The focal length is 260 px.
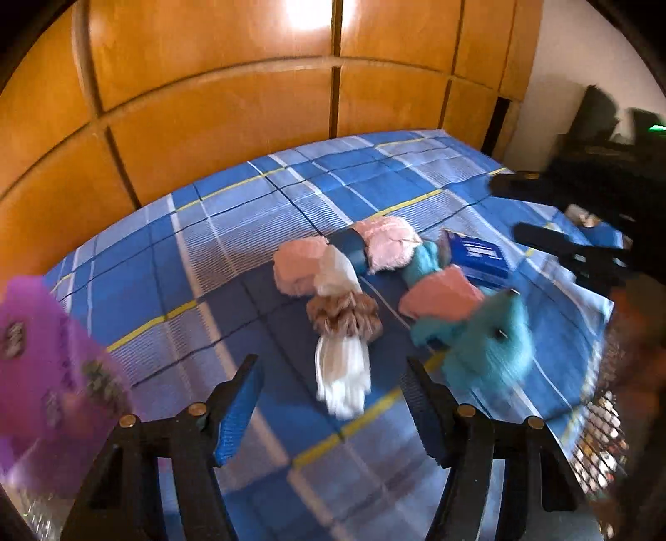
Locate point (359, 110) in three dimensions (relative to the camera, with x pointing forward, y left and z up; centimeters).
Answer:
(42.4, -5.8, 36.5)

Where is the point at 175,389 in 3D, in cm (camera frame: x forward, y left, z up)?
(15.6, 11.7, -7.5)

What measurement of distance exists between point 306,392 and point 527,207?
1.521ft

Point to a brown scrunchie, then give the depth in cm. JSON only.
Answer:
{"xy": [344, 318], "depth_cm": 16.5}

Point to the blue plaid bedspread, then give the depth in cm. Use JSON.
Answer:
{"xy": [233, 233], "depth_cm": 25.5}

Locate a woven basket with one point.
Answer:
(604,433)

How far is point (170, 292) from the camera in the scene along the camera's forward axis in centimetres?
20.7

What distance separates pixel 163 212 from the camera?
0.911 ft

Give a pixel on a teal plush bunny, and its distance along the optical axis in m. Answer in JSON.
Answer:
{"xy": [487, 333], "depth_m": 0.139}

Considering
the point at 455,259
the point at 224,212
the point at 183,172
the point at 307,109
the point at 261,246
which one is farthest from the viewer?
the point at 307,109

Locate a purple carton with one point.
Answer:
(46, 391)

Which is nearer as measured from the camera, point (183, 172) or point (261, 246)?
point (261, 246)

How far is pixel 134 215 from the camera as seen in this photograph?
0.905 ft

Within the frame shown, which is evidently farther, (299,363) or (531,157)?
(531,157)

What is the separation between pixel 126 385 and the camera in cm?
14.9

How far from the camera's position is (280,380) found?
0.558 feet

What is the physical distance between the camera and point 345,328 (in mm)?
163

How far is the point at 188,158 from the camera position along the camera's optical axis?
0.309 m

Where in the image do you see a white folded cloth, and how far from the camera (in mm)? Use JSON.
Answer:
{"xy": [344, 377], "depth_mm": 160}

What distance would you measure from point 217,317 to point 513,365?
222mm

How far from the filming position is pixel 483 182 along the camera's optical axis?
0.372m

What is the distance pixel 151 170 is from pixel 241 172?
5.68 inches

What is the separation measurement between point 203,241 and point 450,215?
0.987 ft
